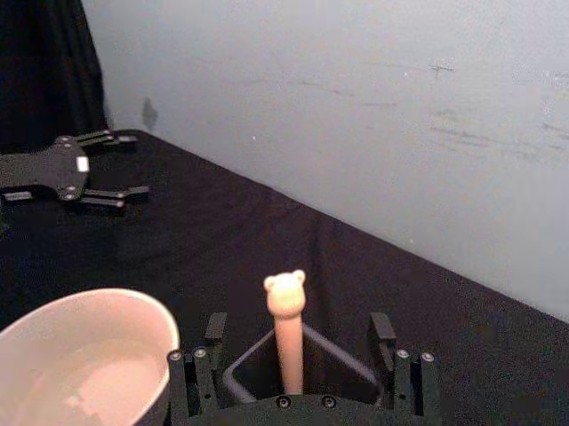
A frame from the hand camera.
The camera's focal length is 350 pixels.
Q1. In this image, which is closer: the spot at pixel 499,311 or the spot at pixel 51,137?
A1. the spot at pixel 499,311

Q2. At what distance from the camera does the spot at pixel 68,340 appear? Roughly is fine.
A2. 28 cm

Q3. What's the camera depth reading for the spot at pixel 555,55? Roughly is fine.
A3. 29 cm

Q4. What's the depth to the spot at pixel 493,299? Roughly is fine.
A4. 37 cm

